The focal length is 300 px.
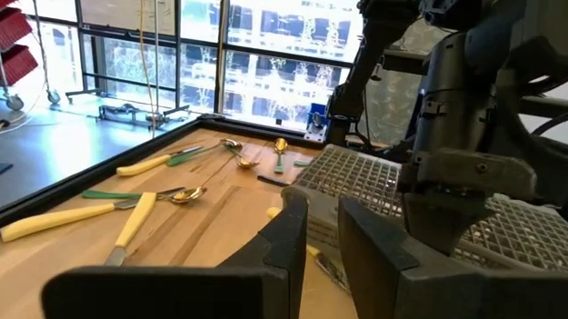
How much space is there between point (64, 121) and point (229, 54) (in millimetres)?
1851

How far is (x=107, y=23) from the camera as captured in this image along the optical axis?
3399mm

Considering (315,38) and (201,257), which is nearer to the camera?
(201,257)

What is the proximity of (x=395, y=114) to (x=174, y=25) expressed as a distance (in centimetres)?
253.0

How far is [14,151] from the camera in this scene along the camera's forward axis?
222.1 cm

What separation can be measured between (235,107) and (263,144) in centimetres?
291.4

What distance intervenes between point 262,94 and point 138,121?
1.434 meters

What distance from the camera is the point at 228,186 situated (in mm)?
516

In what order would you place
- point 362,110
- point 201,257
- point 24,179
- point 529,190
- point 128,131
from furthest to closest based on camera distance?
1. point 128,131
2. point 24,179
3. point 362,110
4. point 201,257
5. point 529,190

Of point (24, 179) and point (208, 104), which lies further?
point (208, 104)

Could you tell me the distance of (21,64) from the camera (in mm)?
3087

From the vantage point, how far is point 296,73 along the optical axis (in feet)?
10.986

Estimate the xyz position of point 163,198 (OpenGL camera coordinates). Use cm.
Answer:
(-18.2, -5.9, -44.4)

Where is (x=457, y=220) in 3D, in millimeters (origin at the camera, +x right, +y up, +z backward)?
(128, -45, -212)

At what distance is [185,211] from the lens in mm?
426

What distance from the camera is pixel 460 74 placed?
236 millimetres

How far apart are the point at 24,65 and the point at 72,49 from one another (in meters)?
0.519

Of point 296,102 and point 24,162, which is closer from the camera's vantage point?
point 24,162

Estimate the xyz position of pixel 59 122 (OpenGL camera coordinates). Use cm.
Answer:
(-225.1, 37.4, -295.6)

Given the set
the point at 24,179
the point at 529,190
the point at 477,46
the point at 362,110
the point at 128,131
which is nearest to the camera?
the point at 529,190

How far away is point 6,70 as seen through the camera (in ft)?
9.674

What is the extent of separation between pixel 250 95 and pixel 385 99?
1.639m

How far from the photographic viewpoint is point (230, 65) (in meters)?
3.420
